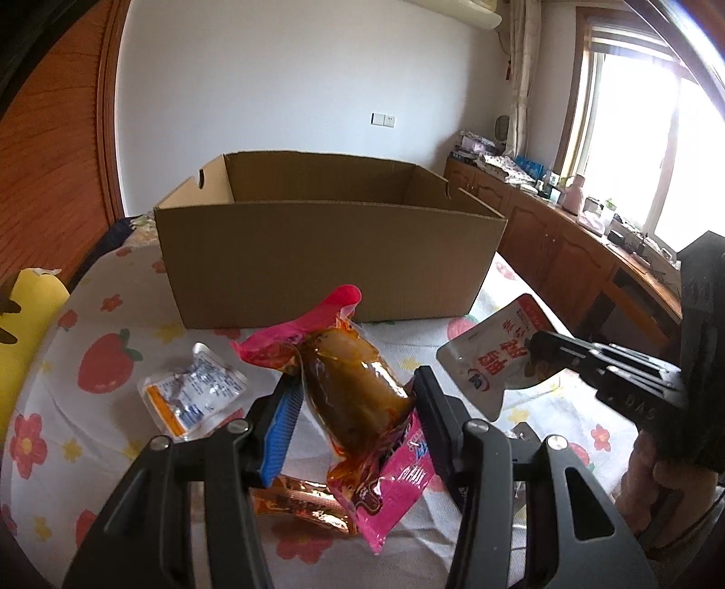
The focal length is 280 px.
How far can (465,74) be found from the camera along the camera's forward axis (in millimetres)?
1491

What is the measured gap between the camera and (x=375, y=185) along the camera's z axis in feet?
1.336

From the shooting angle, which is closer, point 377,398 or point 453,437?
point 453,437

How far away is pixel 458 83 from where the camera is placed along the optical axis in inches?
60.42

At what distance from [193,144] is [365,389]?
2027mm

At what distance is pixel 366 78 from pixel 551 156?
1357mm

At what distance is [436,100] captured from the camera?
1.613 m

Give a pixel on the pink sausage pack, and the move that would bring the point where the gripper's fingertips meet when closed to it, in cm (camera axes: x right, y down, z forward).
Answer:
[358,408], offset (-0.1, 0.4, -3.5)

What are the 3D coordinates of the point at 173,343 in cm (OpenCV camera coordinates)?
(-17.1, 3.9, 21.1)

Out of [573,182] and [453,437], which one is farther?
[573,182]

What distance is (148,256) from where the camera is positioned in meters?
0.313

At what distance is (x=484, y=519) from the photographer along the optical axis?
0.134 feet

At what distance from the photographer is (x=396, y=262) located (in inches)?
9.11

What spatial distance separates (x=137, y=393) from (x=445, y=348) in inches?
9.69

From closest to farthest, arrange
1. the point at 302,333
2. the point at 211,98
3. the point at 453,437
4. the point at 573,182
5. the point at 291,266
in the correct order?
the point at 453,437
the point at 302,333
the point at 291,266
the point at 573,182
the point at 211,98

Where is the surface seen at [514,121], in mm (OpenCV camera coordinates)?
(1073, -1252, 1429)

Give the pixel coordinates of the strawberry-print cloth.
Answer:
(103, 326)

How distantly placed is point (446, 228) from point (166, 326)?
0.276 m

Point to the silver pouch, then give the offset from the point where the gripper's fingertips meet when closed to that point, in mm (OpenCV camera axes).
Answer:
(489, 359), offset (91, 6, 48)

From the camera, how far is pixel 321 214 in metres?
0.187
